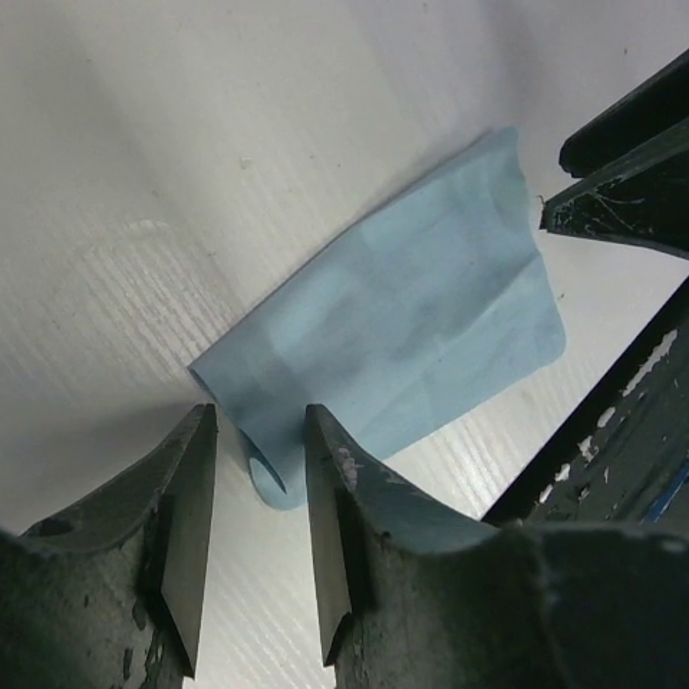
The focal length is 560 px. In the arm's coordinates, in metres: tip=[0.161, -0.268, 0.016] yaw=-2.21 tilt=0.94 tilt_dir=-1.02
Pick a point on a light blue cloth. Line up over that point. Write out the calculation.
Light blue cloth: at (424, 312)
Where the gripper would land: (245, 411)
Offset right in the picture ≈ 0.065 m
Offset up in the picture ≈ 0.028 m
Picture right, in the arm's axes = (cos(yaw), sin(yaw)) = (cos(-2.21), sin(-2.21)) = (-0.597, -0.803)
Picture up, in the arm's axes = (-sin(yaw), cos(yaw)) = (0.803, -0.597)
Move = offset right × picture right + offset up × picture up = 0.065 × (-0.597, -0.803) + 0.028 × (0.803, -0.597) = (-0.016, -0.069) m
New position = tip + move = (0.161, -0.268) + (-0.016, -0.069) = (0.145, -0.337) m
Distance to move = √((-0.016)² + (-0.069)²) = 0.071 m
Lined up before the move (within 0.02 m)? 0.071 ≥ 0.02, so no
